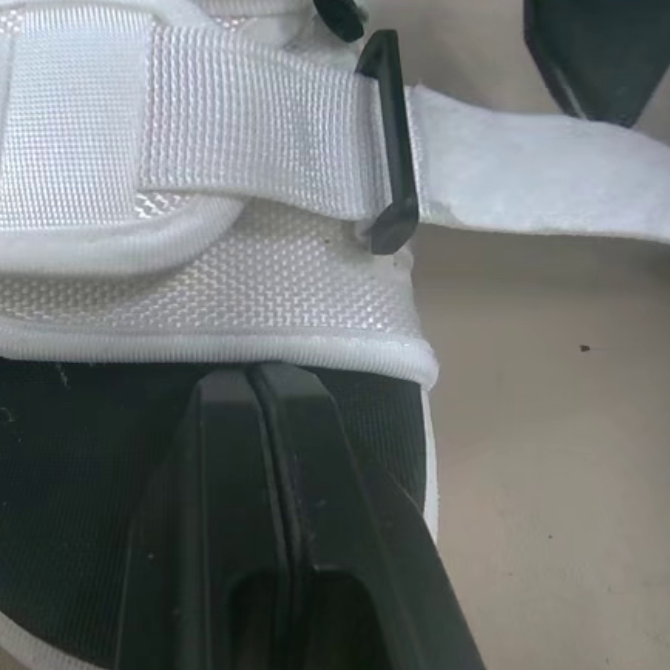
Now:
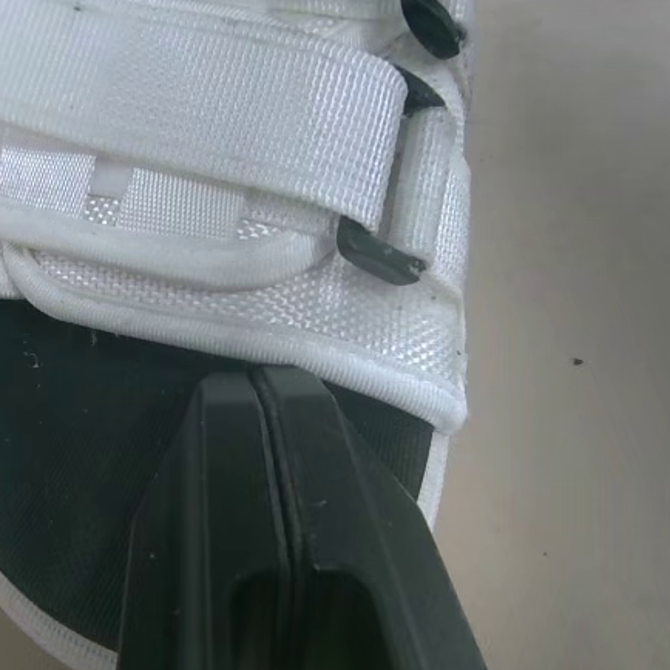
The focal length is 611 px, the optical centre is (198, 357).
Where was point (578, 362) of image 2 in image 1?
[584, 348]
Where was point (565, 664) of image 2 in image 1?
[574, 642]
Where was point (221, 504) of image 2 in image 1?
on the gripper
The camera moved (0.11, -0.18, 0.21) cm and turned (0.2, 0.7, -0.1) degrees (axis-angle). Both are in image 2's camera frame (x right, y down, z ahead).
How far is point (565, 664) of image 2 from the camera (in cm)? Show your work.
In image 1: (574, 642)
Lens distortion: too large to triangulate
Depth by eye ≈ 8.3 cm
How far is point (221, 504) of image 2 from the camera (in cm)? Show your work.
In image 1: it moves with the camera, so can't triangulate
Depth by eye ≈ 6.1 cm
